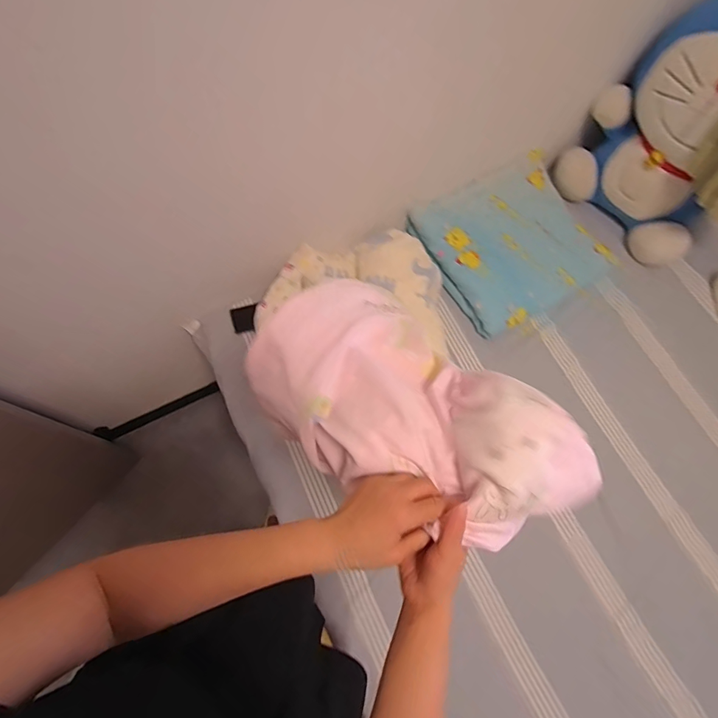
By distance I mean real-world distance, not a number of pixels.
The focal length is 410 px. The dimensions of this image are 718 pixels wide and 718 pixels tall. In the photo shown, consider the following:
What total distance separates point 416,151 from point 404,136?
2.07 inches

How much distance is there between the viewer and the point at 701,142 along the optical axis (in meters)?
0.887

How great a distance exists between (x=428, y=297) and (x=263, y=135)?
1.673ft

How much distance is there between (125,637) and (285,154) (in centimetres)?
93.3

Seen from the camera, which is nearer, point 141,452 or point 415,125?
point 415,125

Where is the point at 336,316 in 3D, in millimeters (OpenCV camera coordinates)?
(-30, -57, 545)

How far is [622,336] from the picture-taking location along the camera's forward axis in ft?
3.492

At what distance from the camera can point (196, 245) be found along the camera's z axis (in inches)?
36.97

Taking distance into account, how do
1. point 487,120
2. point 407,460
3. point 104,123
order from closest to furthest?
point 407,460, point 104,123, point 487,120

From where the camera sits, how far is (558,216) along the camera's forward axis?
1.130 m

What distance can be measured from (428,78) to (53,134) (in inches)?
33.03

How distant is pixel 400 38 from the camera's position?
93.5cm

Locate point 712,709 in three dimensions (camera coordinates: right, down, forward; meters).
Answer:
(0.750, 0.745, 0.870)

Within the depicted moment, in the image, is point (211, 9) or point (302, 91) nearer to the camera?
point (211, 9)

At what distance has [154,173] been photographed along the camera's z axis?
74.9cm

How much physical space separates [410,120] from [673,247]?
2.495 feet

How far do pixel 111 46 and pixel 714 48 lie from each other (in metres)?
1.097

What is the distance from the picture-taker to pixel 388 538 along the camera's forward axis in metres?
0.379

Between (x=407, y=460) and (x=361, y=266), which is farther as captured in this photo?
(x=361, y=266)

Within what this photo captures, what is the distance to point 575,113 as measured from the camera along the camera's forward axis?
1080mm

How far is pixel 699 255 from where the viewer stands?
1212 mm

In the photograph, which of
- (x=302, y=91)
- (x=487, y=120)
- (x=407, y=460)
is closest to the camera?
(x=407, y=460)

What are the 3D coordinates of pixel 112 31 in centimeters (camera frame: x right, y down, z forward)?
(-30.9, -41.0, 51.3)
